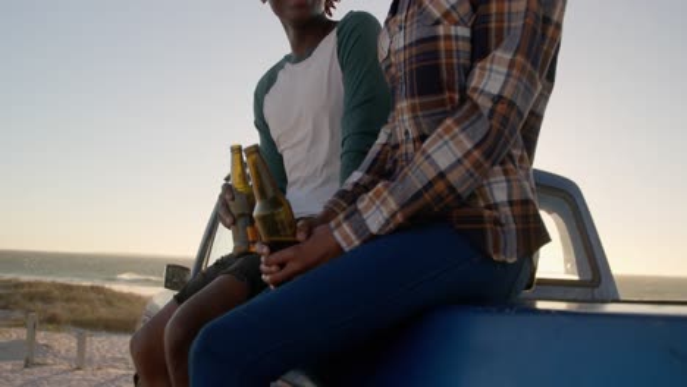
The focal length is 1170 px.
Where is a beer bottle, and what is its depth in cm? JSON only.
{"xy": [241, 205], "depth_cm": 225.7}
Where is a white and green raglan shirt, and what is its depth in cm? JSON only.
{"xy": [322, 113], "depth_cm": 227.8}
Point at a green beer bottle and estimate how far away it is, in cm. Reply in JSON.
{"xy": [270, 204], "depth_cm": 198.3}
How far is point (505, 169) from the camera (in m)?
1.70
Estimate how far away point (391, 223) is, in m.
1.67
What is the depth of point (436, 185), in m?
1.66
